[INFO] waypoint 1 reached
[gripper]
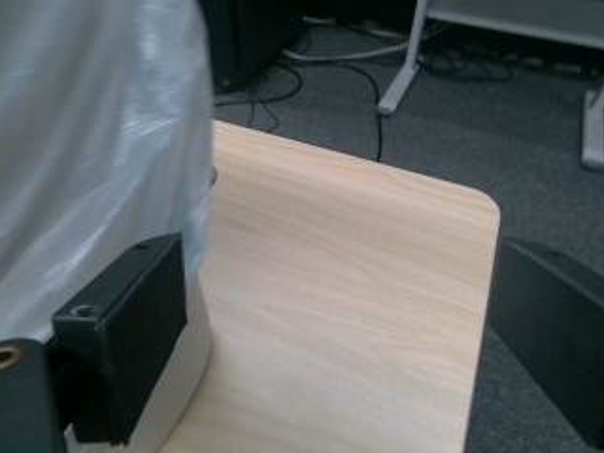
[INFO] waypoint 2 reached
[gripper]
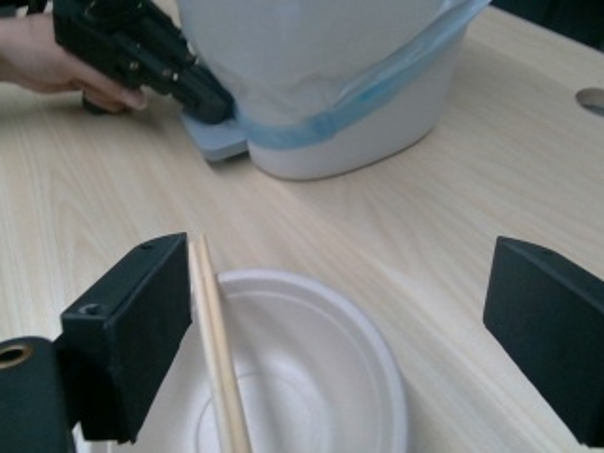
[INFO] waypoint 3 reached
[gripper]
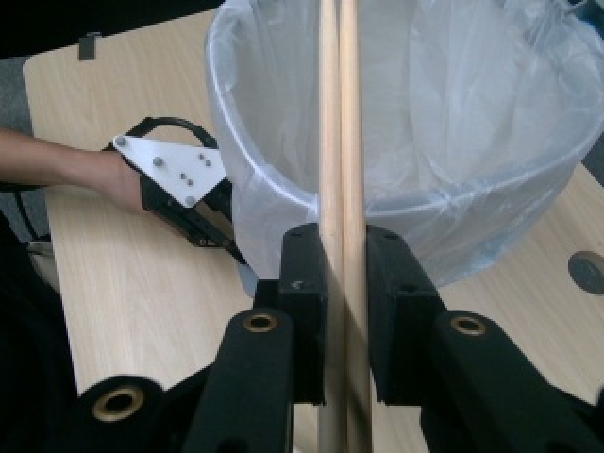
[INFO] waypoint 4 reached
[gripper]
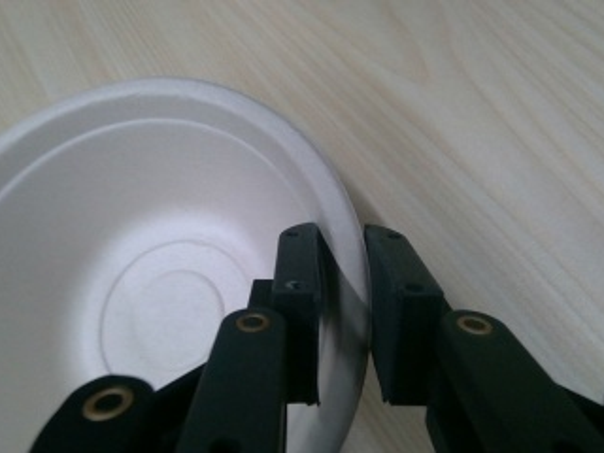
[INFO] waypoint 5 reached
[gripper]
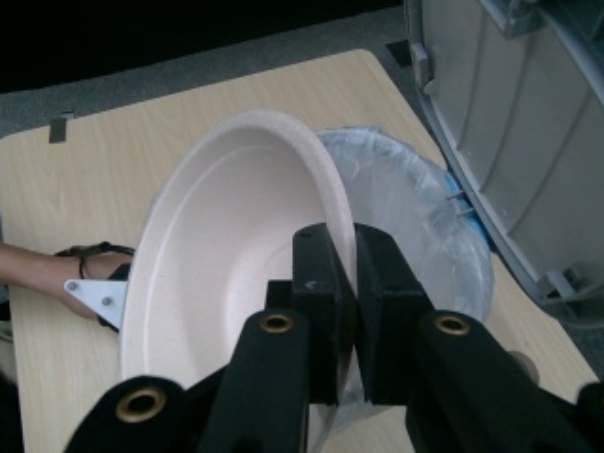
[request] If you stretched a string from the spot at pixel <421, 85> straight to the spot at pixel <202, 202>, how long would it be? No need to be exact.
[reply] The distance is about 167 millimeters.
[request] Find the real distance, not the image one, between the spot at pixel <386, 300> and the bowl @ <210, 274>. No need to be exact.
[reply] The distance is about 141 millimeters.
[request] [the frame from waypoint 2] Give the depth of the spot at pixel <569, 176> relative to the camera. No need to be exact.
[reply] 315 millimeters from the camera.
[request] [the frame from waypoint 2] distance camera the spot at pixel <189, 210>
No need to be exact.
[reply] 297 millimeters, roughly.
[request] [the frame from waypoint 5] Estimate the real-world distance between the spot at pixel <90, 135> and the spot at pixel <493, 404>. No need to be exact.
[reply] I'd say 643 millimeters.
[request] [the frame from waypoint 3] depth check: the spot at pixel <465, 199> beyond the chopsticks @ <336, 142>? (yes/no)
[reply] yes
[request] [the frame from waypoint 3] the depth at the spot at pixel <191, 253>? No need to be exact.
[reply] Around 430 millimeters.
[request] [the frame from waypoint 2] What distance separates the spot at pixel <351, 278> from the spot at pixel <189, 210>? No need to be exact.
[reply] Just about 127 millimeters.
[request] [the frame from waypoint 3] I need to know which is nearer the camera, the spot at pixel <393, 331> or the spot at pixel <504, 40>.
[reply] It's the spot at pixel <393, 331>.
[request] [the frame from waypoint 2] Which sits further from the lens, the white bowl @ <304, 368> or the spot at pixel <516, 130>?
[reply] I think the spot at pixel <516, 130>.
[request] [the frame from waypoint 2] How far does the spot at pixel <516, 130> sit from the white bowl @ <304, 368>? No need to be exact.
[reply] That's roughly 275 millimeters.
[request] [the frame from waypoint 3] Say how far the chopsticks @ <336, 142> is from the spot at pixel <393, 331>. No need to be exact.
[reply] Best guess: 63 millimeters.
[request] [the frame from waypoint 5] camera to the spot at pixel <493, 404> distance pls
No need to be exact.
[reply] Approximately 52 millimeters.
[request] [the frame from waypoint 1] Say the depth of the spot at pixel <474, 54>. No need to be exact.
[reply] 2014 millimeters or so.
